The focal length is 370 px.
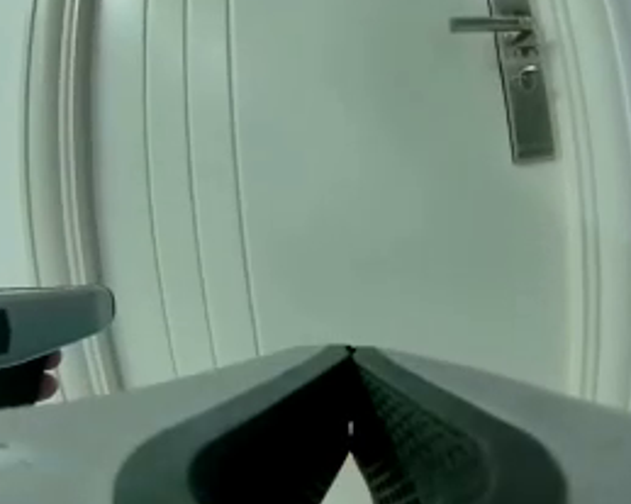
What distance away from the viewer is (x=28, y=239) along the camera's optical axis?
57.7 cm

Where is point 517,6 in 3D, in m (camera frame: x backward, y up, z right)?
(-0.428, 0.368, 0.312)

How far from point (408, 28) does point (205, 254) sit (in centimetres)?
47.2

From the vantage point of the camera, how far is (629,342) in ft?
1.559

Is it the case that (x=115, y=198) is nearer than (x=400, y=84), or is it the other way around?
(x=400, y=84)

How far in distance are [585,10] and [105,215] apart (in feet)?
2.779

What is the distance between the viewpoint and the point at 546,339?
1.741ft

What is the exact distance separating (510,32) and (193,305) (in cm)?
66.2

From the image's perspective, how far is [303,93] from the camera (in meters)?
0.511

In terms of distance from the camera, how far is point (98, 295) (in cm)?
18.9

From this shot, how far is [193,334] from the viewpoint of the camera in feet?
2.005

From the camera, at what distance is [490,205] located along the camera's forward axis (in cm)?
50.4

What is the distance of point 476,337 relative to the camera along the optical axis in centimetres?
54.5

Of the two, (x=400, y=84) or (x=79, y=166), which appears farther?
(x=79, y=166)

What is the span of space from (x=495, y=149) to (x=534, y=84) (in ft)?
0.401

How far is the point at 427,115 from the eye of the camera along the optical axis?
1.612ft

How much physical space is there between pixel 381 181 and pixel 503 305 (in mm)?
268

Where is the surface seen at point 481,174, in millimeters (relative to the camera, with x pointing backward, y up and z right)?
(-497, 108, 243)

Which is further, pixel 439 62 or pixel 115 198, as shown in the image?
pixel 115 198

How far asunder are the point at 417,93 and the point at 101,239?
576 mm

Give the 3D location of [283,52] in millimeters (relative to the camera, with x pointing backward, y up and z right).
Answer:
(-502, 300, -54)
